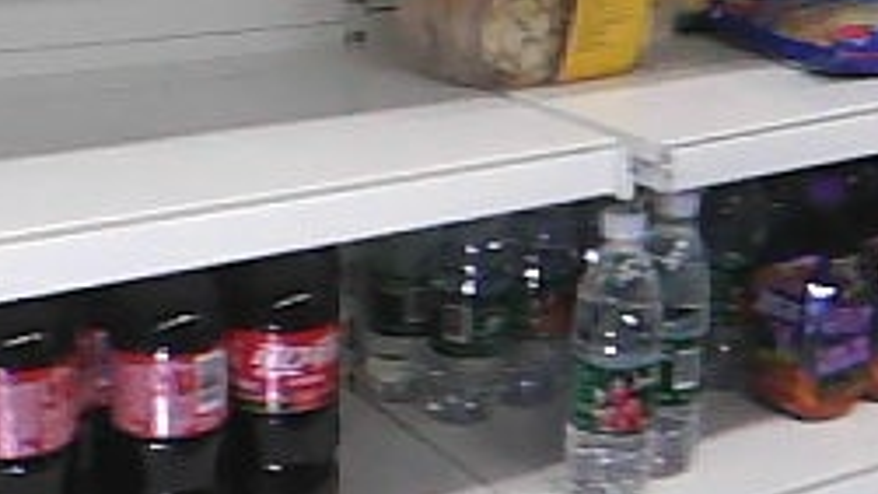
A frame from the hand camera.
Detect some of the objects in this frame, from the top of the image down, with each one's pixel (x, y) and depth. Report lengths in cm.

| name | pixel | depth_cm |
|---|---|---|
| clear plastic water bottle | [676, 250] | 123.3 |
| clear plastic water bottle | [547, 250] | 136.6 |
| clear plastic water bottle | [473, 289] | 135.9 |

